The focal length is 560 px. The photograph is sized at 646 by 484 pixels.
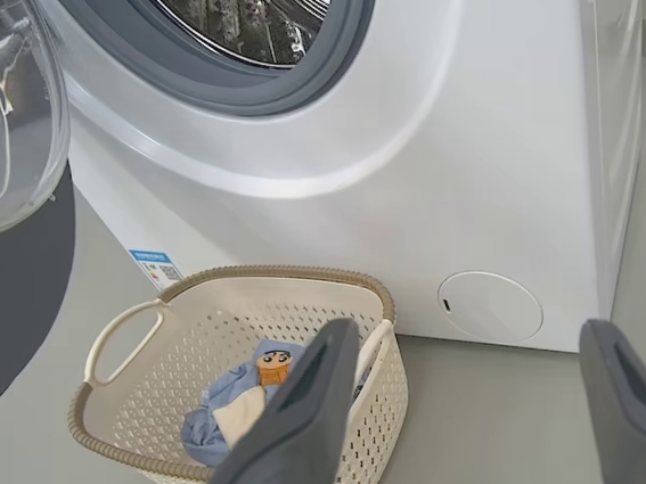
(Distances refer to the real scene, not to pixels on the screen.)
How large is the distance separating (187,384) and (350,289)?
212 millimetres

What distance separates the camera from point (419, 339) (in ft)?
2.06

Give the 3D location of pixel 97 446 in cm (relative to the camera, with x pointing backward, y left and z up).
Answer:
(-51.1, 18.1, -16.9)

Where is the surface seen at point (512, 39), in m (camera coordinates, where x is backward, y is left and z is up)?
(-0.337, -0.116, 0.126)

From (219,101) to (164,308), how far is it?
0.754ft

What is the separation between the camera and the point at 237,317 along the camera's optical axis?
66.4 cm

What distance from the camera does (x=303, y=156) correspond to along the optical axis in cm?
52.2

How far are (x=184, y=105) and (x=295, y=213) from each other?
5.46 inches

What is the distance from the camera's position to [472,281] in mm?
504

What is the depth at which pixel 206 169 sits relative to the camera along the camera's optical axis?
59.0 cm

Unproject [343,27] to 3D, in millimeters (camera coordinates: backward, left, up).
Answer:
(-412, -15, 152)

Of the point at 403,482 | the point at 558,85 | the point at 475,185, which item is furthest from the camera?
the point at 403,482

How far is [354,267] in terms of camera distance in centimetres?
57.0

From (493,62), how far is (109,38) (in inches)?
13.67

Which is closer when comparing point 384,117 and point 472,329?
point 384,117

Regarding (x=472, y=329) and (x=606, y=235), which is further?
(x=472, y=329)

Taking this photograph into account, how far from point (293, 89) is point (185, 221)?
0.23 metres

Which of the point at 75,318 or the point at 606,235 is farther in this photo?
the point at 75,318

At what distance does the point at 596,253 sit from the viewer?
1.374 feet

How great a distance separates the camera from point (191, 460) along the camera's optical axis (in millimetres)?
594

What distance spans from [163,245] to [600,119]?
508 mm

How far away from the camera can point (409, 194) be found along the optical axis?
0.47m

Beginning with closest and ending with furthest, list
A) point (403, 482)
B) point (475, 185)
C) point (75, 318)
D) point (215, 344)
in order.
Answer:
point (475, 185)
point (403, 482)
point (215, 344)
point (75, 318)
